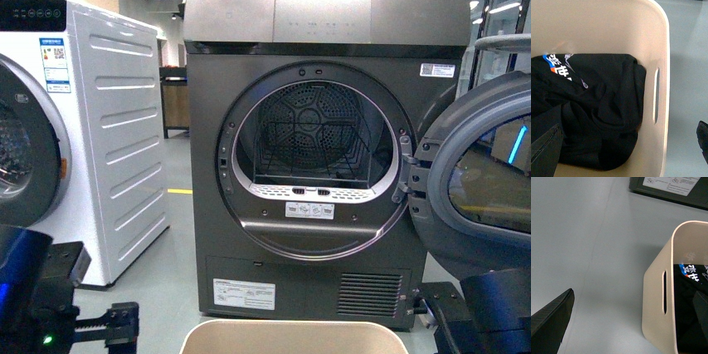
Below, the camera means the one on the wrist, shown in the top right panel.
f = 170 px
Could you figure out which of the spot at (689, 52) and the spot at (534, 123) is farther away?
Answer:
the spot at (689, 52)
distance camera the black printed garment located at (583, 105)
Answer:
approx. 0.350m
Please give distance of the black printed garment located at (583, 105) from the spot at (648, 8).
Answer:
approx. 0.223m
